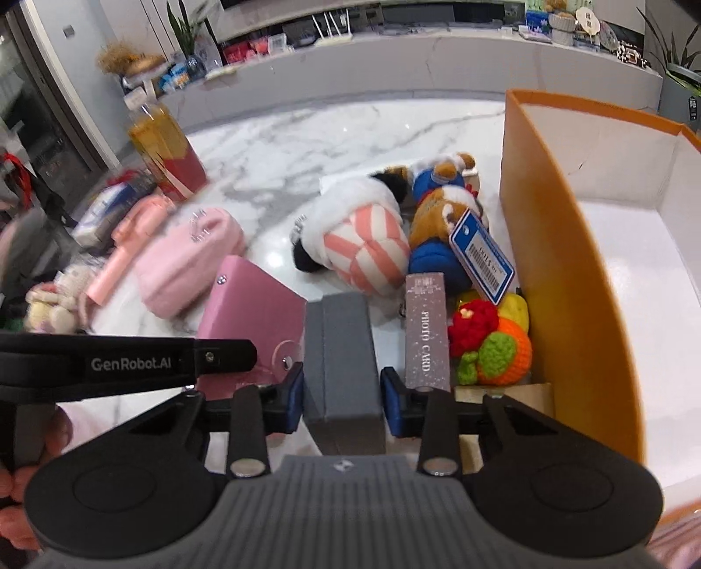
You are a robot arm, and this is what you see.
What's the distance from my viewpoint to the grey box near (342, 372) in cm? 12.1 cm.
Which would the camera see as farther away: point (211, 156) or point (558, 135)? Point (211, 156).
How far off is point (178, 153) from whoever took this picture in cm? 42.5 cm.
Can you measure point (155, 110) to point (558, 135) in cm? 52.8 cm.
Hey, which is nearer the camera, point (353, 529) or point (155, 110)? Point (353, 529).
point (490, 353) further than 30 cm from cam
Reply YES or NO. NO.
